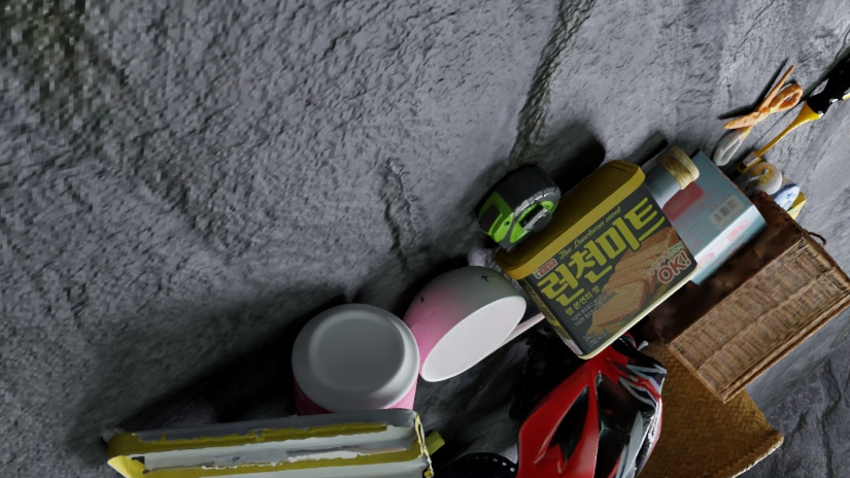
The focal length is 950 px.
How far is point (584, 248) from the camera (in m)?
0.729
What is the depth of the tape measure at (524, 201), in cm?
70.8
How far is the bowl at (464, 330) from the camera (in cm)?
76.4
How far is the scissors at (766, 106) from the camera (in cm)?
90.7
